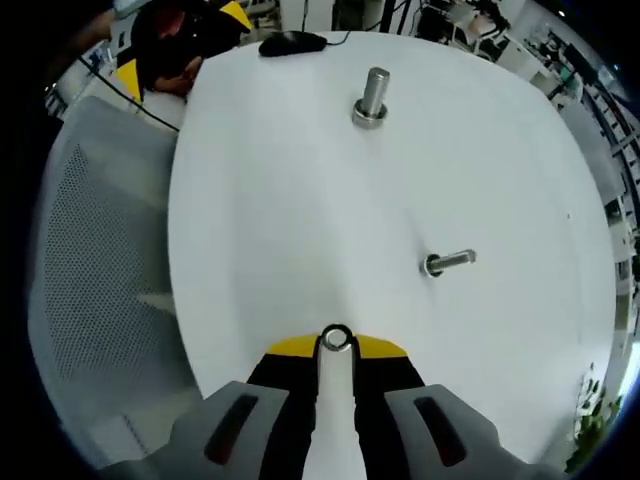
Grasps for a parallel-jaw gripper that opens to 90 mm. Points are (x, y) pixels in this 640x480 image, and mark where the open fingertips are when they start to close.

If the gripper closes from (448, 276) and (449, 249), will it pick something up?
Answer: Yes

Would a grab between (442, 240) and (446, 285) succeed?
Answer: Yes

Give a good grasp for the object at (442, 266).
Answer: [[417, 252], [472, 270]]

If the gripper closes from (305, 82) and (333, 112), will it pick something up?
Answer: No

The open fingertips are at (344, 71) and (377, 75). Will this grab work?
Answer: No

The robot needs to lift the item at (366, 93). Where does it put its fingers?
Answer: [[347, 92], [400, 99]]

